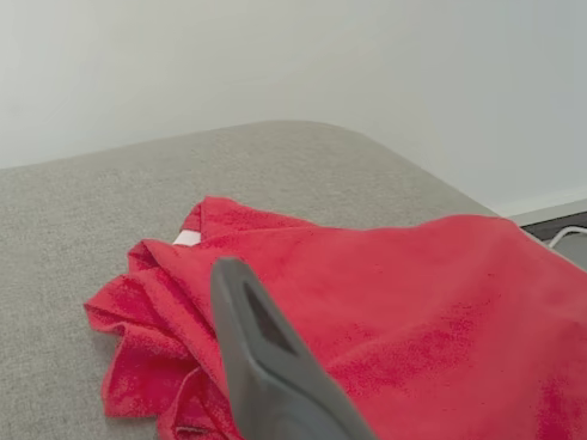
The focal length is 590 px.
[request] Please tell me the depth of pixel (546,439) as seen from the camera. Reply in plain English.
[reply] Around 22 centimeters.
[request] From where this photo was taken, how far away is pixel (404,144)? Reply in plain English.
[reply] 77 centimeters or so.
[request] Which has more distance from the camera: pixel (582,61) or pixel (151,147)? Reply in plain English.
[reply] Pixel (582,61), by depth.
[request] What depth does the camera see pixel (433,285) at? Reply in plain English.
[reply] About 27 centimeters.
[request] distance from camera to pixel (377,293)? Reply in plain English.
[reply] Pixel (377,293) sits about 26 centimeters away.
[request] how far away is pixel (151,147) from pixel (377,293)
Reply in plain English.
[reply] Around 25 centimeters, point to point.
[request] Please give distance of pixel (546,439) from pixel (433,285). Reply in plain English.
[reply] ~7 centimeters
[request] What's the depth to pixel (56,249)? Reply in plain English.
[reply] 31 centimeters, roughly.
